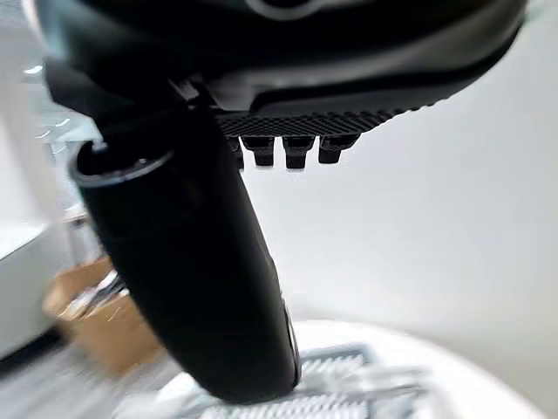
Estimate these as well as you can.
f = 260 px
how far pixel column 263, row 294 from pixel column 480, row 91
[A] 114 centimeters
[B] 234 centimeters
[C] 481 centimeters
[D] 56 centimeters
D
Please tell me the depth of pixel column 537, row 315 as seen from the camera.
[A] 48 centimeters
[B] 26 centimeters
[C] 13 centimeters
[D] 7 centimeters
A
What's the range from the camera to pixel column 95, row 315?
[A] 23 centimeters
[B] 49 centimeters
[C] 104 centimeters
C
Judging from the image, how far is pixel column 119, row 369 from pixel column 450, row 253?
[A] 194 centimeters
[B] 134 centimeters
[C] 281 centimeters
B
